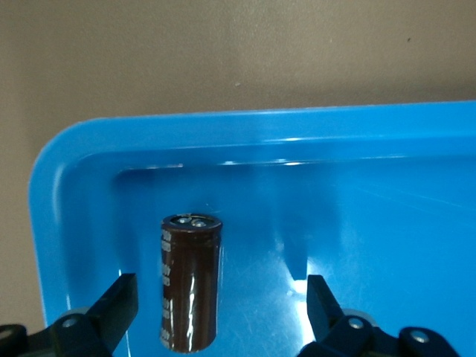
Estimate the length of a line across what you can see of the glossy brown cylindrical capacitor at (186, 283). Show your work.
Real size ≈ 2.6 cm
Endpoints: (163, 283), (217, 283)
Apparent size = 217 - 163 = 54 px
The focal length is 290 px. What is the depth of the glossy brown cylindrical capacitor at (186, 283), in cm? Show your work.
Distance from the camera = focal length · real size / apparent size = 290 · 2.6 / 54 = 14.0 cm
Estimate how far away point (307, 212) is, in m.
0.15
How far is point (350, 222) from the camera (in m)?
0.15
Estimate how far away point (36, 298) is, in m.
0.17
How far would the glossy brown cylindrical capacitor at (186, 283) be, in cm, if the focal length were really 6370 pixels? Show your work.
Distance from the camera = focal length · real size / apparent size = 6370 · 2.6 / 54 = 306.7 cm
